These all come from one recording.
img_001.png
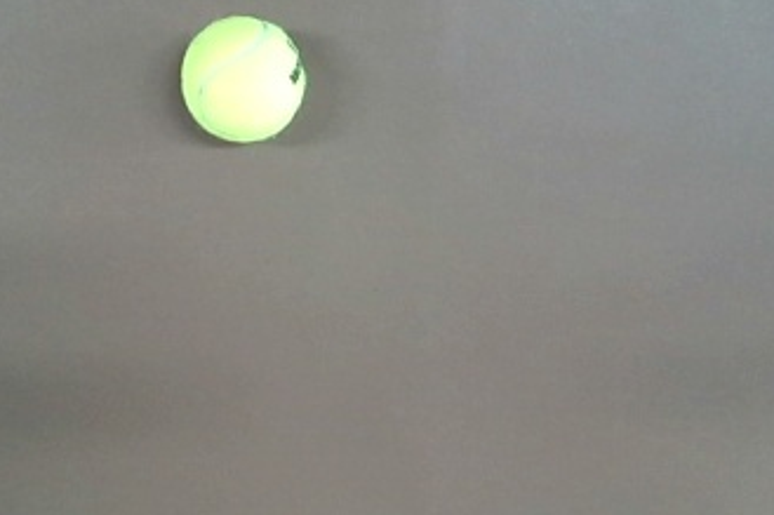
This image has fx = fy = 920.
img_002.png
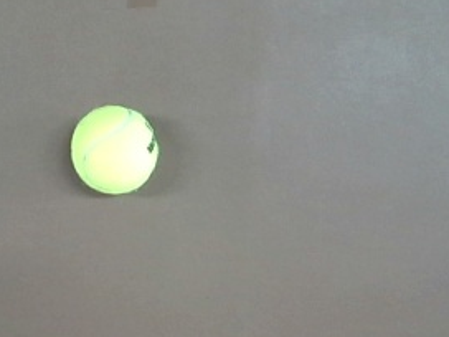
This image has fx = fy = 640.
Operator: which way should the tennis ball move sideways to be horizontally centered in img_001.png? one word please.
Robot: Right
